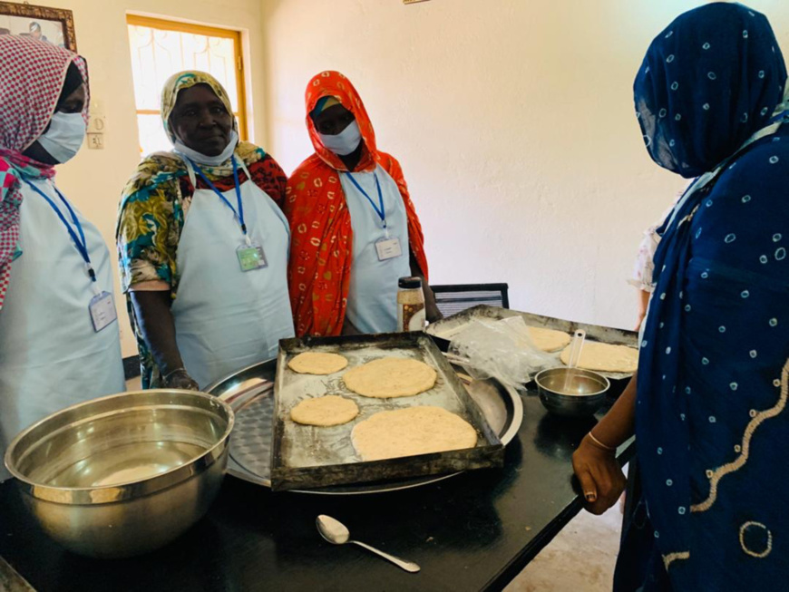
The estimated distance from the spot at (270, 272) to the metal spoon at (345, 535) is 3 ft.
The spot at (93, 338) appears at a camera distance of 5 ft.
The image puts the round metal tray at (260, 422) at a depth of 5 ft.
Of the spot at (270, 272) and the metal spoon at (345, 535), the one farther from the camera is the spot at (270, 272).
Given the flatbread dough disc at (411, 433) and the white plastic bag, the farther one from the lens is the white plastic bag.
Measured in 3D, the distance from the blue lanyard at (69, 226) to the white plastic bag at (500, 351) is 3 ft.
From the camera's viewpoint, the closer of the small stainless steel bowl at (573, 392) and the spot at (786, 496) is the spot at (786, 496).
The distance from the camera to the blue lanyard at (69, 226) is 5 ft.
